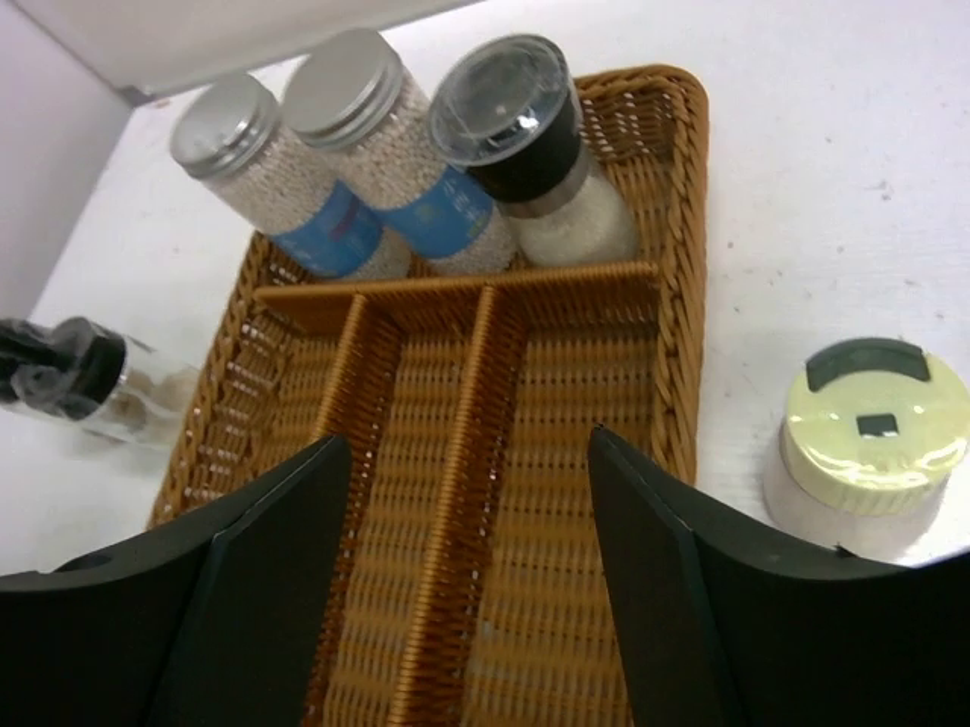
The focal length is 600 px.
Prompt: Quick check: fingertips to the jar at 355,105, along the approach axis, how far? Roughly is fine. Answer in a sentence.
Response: The fingertips would draw level with the jar at 355,105 after a forward move of 16 centimetres.

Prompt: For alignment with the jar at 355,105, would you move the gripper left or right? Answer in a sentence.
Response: The lateral correction needed for the jar at 355,105 is to the left.

